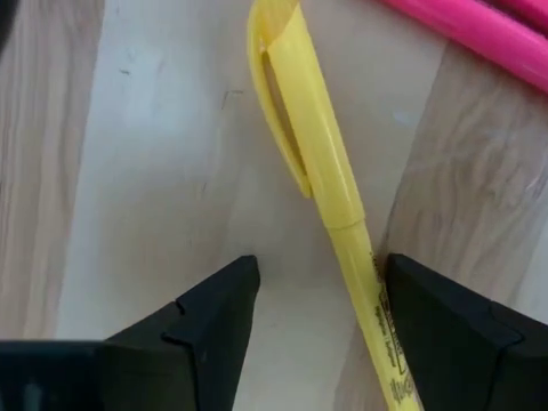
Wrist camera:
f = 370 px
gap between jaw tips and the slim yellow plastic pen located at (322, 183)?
32 millimetres
